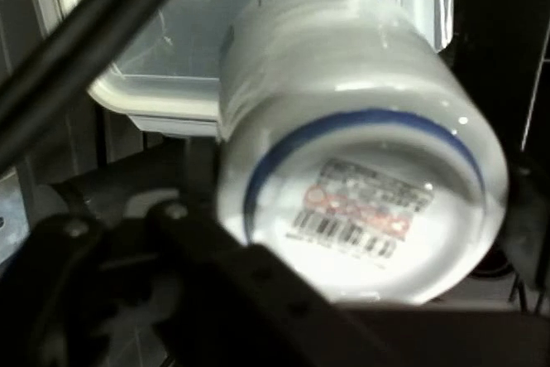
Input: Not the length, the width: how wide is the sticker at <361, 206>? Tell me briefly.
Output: Something like 27mm.
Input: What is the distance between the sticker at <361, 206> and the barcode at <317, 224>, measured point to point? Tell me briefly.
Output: It's about 11mm.
